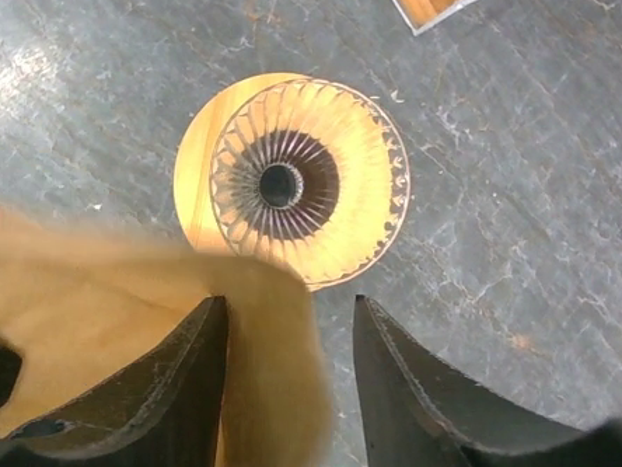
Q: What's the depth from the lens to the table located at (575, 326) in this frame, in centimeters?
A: It's 56.0 cm away.
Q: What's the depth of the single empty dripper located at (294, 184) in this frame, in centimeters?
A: It's 34.9 cm away.
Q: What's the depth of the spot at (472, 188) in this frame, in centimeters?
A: It's 52.2 cm away.
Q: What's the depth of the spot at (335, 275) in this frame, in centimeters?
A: It's 33.9 cm away.
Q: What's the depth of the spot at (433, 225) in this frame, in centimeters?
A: It's 51.3 cm away.
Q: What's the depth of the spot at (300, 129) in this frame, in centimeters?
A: It's 32.7 cm away.
